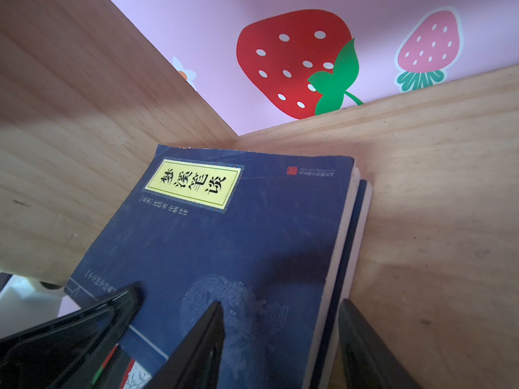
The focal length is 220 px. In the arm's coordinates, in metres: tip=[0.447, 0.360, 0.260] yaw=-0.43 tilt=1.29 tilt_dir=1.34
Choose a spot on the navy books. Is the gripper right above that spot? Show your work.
Navy books: at (243, 235)
Where the gripper would land: (283, 316)
Offset right in the picture ≈ -0.021 m
Offset up in the picture ≈ 0.042 m
Picture right, in the arm's axes = (cos(yaw), sin(yaw)) = (cos(-0.43), sin(-0.43)) = (0.909, -0.417)
Picture up, in the arm's axes = (-sin(yaw), cos(yaw)) = (0.417, 0.909)
Move = offset right * picture right + offset up * picture up = -0.021 * (0.909, -0.417) + 0.042 * (0.417, 0.909) = (-0.002, 0.047) m
Goal = tip + move = (0.447, 0.360) + (-0.002, 0.047) = (0.445, 0.407) m
Distance to move = sqrt((-0.002)^2 + 0.047^2) = 0.047 m
Lined up (within 0.02 m)? 0.047 >= 0.02, so no
